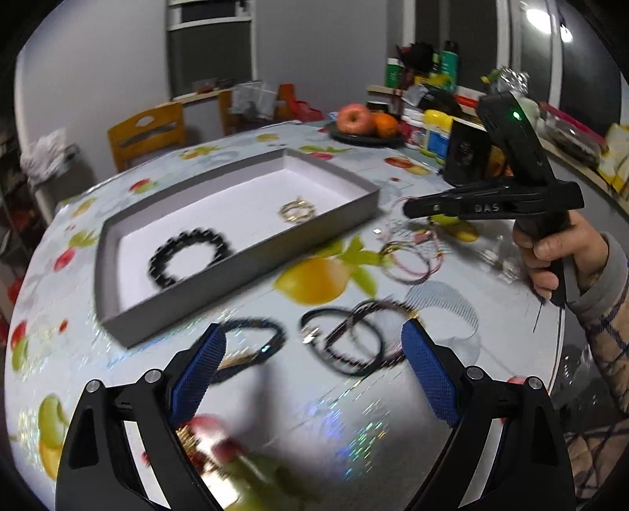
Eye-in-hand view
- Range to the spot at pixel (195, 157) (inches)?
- 19.0 in
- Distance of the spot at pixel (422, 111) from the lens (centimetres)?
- 51.9 cm
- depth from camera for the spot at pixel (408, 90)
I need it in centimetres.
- 53.8 cm
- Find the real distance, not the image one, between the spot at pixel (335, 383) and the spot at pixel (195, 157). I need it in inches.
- 21.8 in
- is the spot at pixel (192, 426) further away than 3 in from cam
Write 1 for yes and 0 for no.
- 1
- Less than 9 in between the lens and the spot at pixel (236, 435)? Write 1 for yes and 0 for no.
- 1
